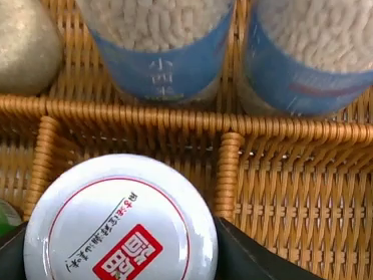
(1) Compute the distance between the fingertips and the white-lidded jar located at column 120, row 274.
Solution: 3.7 cm.
